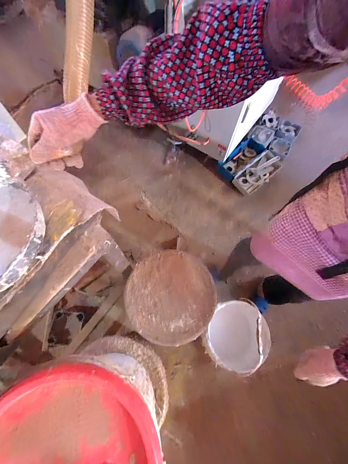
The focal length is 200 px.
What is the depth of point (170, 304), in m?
0.72
